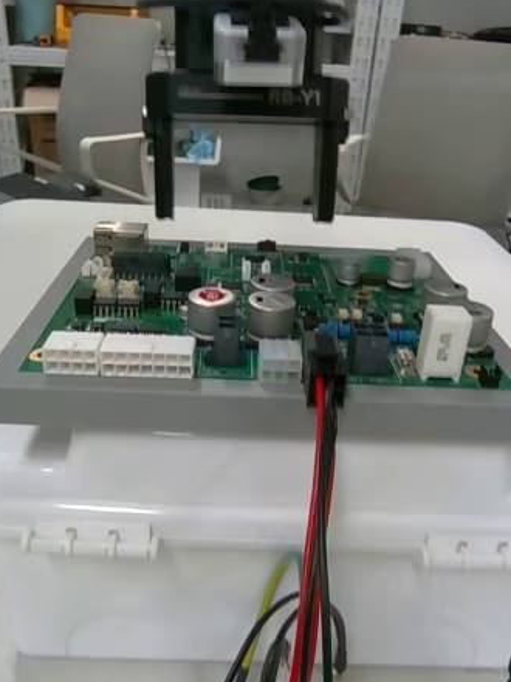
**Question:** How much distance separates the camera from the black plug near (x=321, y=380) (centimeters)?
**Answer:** It's roughly 19.7 centimeters from the lens.

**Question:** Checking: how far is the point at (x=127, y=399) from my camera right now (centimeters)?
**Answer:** Close to 20.2 centimeters.

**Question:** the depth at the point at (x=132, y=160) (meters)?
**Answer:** The point at (x=132, y=160) sits about 1.773 meters away.

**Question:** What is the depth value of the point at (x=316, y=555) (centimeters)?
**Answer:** That's 17.3 centimeters.

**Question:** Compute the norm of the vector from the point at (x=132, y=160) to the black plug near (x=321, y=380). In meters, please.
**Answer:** Estimated: 1.707 meters.

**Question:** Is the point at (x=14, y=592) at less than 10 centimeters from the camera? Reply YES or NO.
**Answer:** NO.

